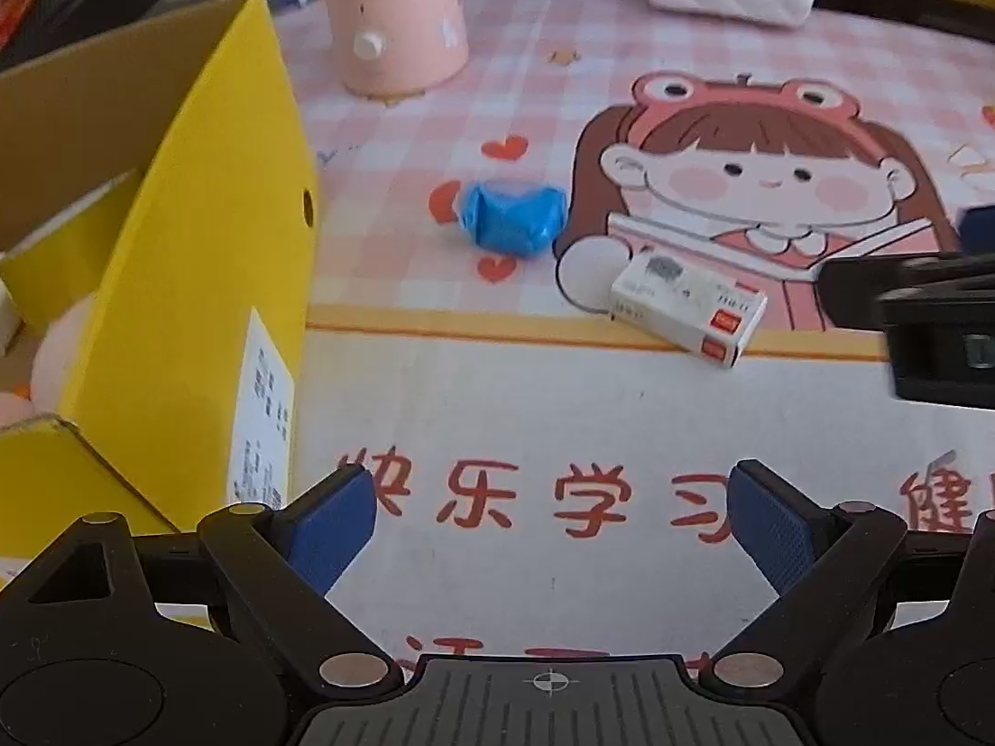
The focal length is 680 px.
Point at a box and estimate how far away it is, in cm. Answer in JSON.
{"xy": [704, 312], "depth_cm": 24.6}
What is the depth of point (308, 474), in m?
0.222
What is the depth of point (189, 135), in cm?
17.0
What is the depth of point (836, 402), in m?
0.233
